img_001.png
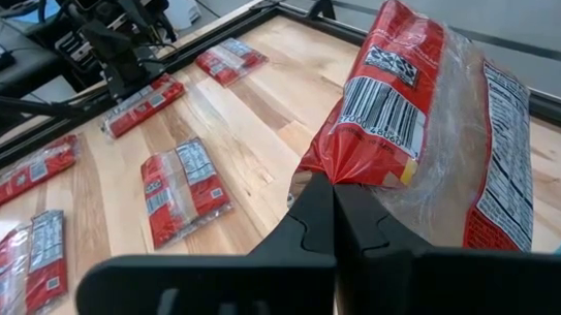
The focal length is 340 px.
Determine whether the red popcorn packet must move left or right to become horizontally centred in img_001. right
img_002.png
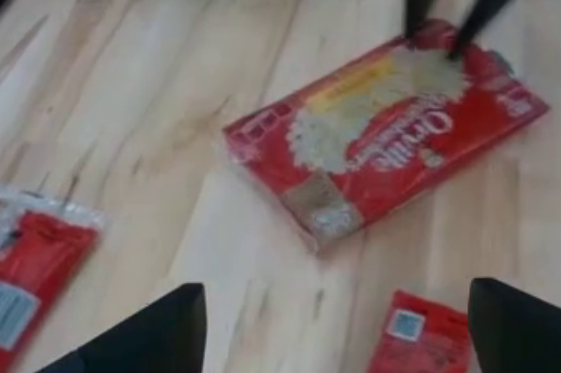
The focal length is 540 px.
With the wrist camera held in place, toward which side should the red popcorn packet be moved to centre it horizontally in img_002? left
